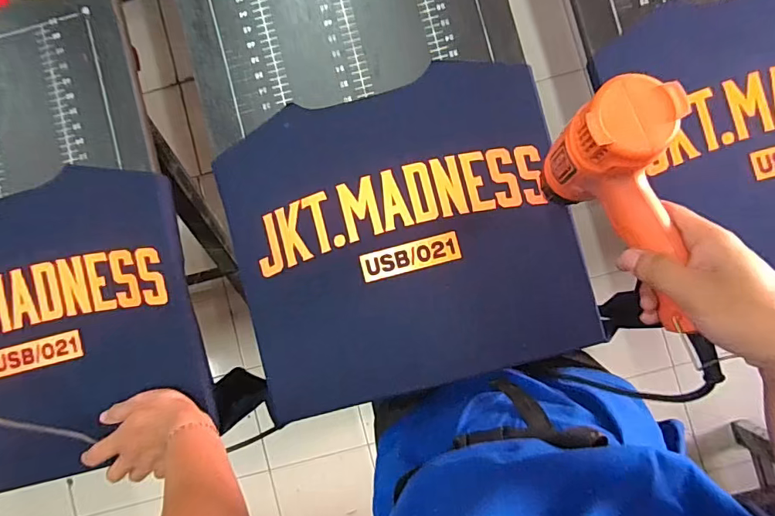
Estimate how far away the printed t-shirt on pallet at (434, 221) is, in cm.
56.9
